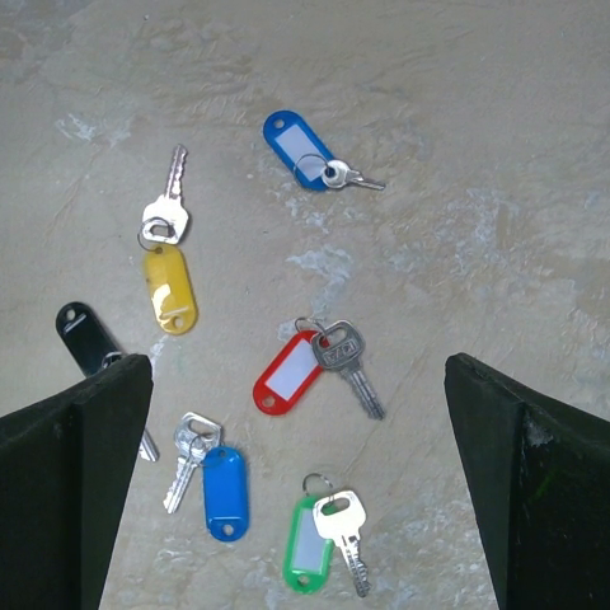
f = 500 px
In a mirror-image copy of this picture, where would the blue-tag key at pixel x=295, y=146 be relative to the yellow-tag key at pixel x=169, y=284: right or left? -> left
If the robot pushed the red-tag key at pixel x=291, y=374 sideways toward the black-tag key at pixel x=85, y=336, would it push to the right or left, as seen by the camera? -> left
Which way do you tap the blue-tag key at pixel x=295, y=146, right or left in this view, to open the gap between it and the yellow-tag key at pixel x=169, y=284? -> right
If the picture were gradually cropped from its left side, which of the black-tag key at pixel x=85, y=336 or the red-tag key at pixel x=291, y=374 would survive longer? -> the red-tag key
